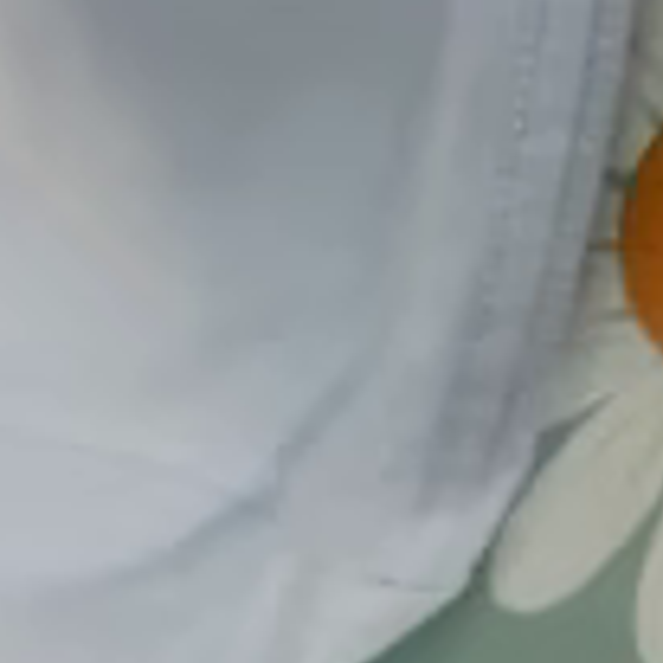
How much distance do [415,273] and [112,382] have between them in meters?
0.054

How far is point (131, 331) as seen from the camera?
21.8 centimetres

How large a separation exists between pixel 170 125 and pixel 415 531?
0.066m

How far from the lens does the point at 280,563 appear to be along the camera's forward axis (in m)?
0.227

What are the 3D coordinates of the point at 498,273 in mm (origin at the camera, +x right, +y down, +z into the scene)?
(21, -7, 189)

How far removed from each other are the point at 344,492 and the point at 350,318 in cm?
2.8

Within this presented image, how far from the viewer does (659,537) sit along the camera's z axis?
19.8 centimetres

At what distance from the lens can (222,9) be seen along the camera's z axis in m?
0.192

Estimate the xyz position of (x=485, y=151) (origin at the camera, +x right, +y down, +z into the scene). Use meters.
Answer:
(0.018, -0.021, 0.185)

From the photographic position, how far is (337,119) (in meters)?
0.192

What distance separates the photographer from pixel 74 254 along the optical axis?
0.216m

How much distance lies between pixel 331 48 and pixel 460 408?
0.049 meters

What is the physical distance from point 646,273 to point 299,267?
4.6 cm

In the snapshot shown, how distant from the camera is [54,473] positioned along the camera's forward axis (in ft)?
0.774

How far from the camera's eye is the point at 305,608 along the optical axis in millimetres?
228

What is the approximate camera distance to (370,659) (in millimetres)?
227

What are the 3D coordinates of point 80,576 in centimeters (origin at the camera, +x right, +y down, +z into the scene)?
(-4.2, 4.1, 24.4)
